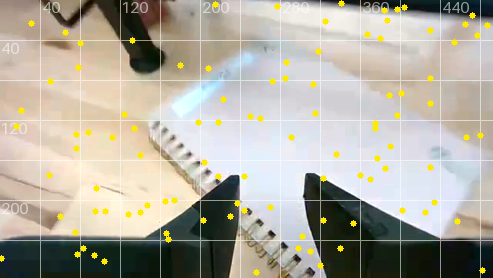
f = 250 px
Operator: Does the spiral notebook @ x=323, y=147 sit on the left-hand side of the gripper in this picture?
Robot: no
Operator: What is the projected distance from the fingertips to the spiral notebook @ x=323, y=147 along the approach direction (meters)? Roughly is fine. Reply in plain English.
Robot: Ignoring sideways offset, the spiral notebook @ x=323, y=147 is ahead of the fingertips along the tool axis by 0.06 m.
